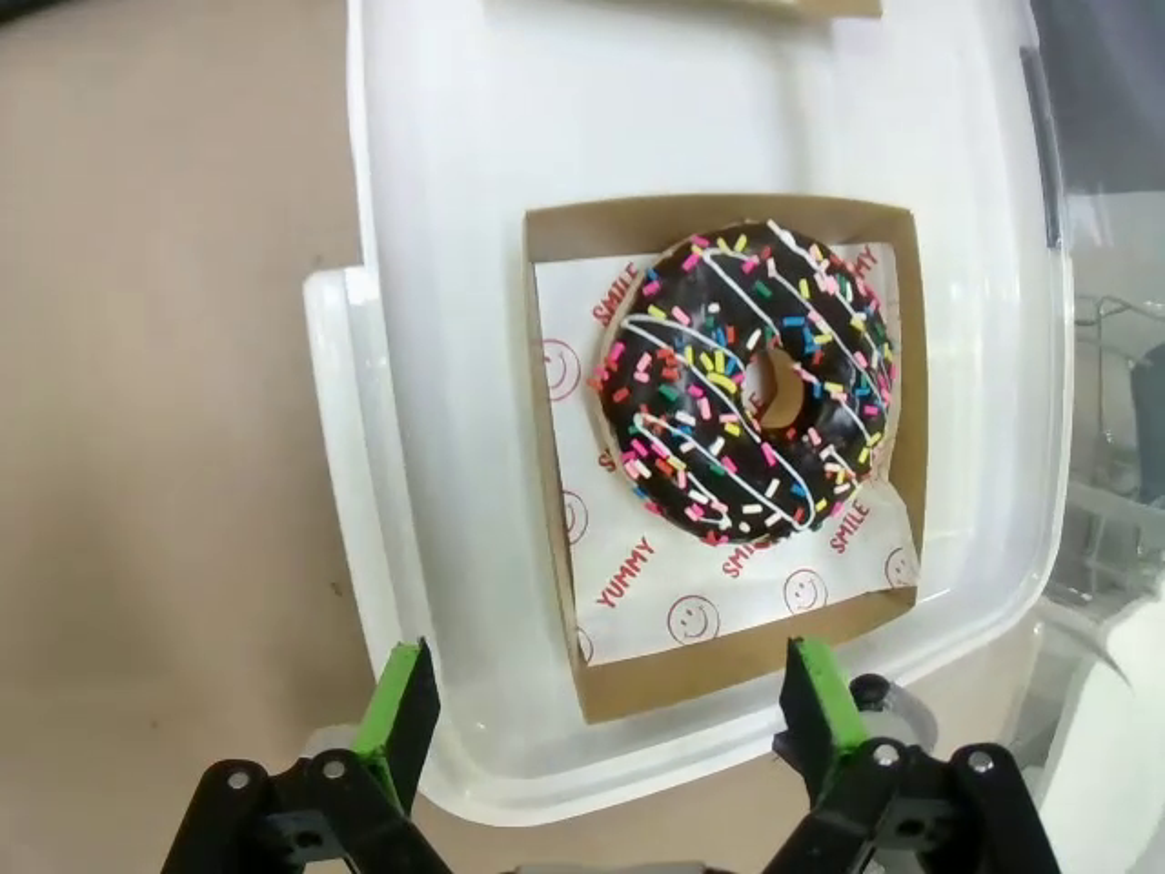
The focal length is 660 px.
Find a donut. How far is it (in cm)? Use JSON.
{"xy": [738, 295], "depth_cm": 16.4}
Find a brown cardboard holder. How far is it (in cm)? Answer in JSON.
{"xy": [632, 226], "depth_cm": 16.5}
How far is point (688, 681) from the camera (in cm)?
19.5
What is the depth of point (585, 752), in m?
0.201
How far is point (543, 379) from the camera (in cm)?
17.7
